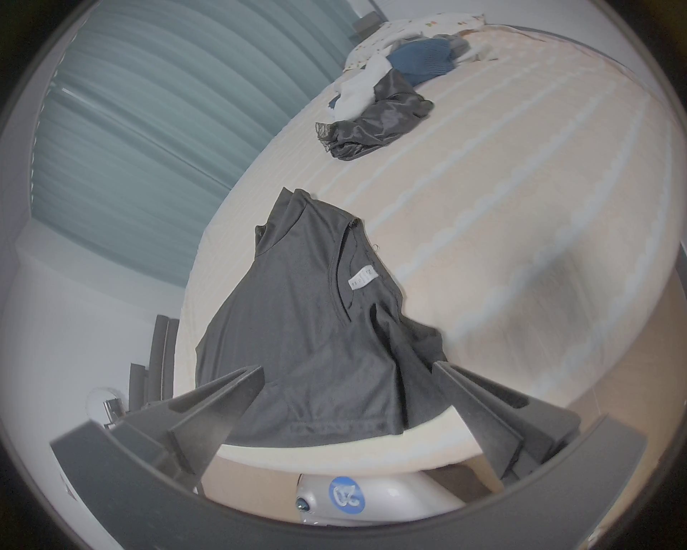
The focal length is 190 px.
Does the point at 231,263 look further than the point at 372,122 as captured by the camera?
Yes

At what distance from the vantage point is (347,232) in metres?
0.243

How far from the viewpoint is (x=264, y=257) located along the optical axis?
364 mm

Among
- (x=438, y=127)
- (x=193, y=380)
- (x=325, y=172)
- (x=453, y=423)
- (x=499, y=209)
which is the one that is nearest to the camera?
(x=453, y=423)

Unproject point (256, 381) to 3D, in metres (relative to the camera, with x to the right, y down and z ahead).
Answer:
(-0.044, 0.053, 0.081)

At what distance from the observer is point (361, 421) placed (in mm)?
146

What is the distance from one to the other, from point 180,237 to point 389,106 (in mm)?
2163

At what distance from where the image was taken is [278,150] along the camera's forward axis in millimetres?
708

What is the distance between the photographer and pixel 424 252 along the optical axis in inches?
6.93

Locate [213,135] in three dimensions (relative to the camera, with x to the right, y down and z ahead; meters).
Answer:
(-0.959, -1.031, 0.982)

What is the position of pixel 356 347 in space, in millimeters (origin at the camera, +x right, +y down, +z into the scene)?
(13, 70, 175)

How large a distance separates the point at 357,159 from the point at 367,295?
0.835ft

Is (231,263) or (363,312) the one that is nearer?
(363,312)

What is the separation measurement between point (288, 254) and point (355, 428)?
0.886 ft

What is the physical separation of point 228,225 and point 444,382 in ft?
2.962

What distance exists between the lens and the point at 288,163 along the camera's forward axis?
520 mm

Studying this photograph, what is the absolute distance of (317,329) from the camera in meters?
0.219

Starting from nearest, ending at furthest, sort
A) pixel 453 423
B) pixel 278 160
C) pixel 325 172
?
1. pixel 453 423
2. pixel 325 172
3. pixel 278 160

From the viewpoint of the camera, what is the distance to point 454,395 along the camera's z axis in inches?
2.66

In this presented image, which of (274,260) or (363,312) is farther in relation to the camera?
(274,260)

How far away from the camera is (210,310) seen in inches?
20.06

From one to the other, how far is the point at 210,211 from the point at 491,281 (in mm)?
1970

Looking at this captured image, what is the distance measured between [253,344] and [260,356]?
0.108 ft
